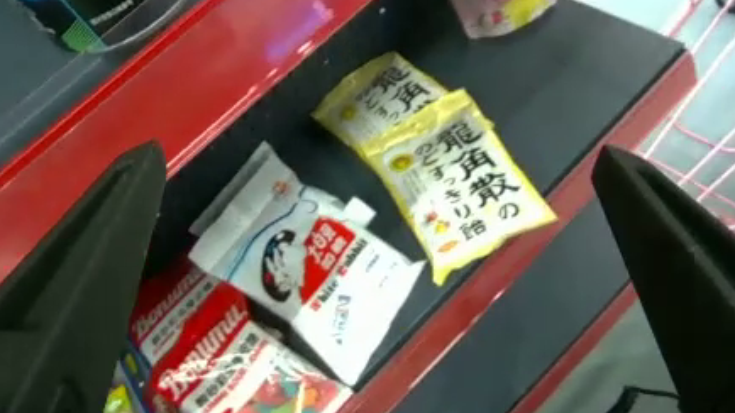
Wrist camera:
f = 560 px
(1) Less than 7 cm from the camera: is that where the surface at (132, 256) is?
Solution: No
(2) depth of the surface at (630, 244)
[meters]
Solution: 0.118
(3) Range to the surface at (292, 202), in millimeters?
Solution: 594
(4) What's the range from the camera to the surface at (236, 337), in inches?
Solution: 21.2
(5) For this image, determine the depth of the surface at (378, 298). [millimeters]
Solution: 550
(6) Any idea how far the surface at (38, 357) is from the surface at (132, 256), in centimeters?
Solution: 3.6
